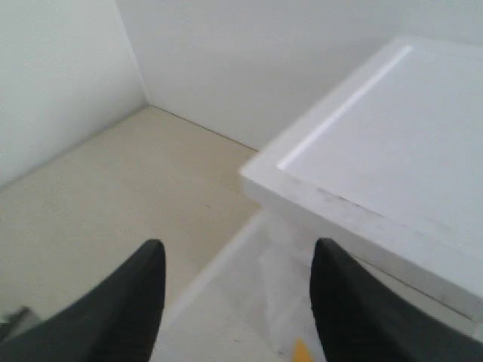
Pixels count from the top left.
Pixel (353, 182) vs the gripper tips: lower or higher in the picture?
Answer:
higher
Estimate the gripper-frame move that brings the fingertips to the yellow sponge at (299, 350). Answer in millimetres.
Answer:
63 mm right, 241 mm down and 193 mm forward
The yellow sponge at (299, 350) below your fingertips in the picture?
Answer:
yes
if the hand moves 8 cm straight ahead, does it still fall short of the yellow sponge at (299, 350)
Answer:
yes
